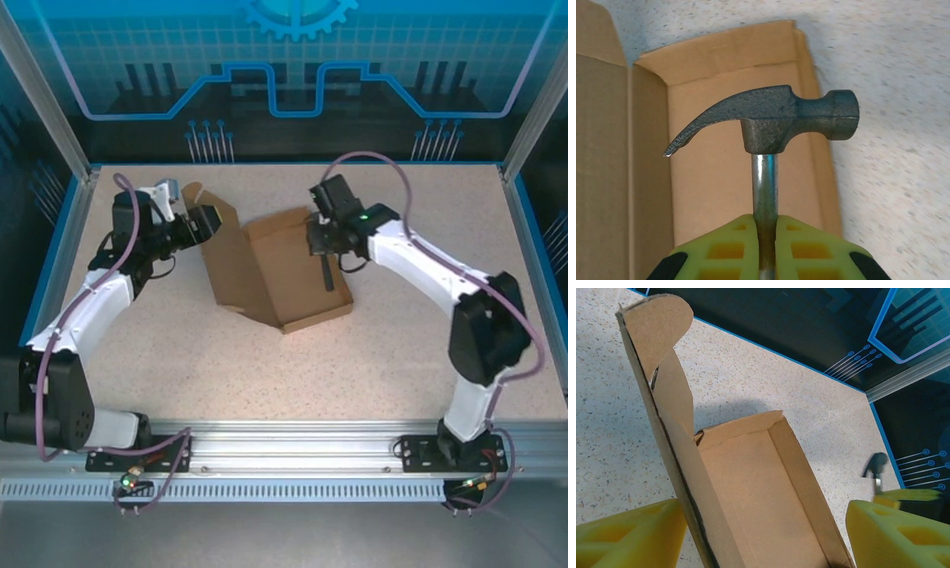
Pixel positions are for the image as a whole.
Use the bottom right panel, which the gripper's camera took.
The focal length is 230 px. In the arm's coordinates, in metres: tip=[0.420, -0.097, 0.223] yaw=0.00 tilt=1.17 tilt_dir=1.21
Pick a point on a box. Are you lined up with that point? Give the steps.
Box: at (751, 480)
Where the gripper would land if lowered straight down: (636, 544)
Gap right in the picture: about 0.139 m
Gap up in the picture: about 0.098 m
Picture right, in the arm's axes = (cos(yaw), sin(yaw)) = (cos(0.00), sin(0.00)) = (1.000, 0.000)
Picture up, in the arm's axes = (-sin(yaw), cos(yaw)) = (0.000, 1.000)
Move = gap right * picture right + gap up * picture up = 0.139 * (1.000, 0.000) + 0.098 * (0.000, 1.000) = (0.139, 0.098) m
New position = tip + move = (0.420, -0.097) + (0.139, 0.098) = (0.559, 0.001) m
Length of the move = sqrt(0.139^2 + 0.098^2) = 0.170 m
Lined up (within 0.02 m)? 0.170 >= 0.02, so no
